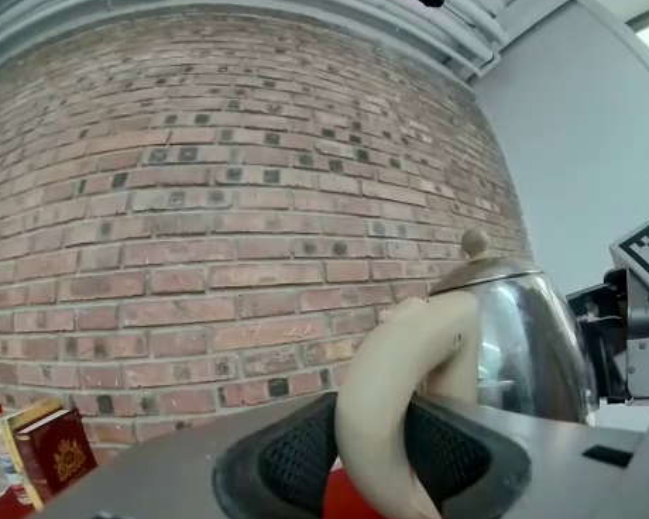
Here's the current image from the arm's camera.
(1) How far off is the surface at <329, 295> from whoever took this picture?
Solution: 467 mm.
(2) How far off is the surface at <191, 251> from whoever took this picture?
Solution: 411 mm.
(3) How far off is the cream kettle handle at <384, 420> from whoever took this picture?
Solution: 74 mm.
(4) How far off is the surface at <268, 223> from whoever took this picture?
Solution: 471 mm.
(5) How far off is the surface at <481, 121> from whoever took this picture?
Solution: 1019 mm.
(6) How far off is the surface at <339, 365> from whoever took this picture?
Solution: 430 mm.
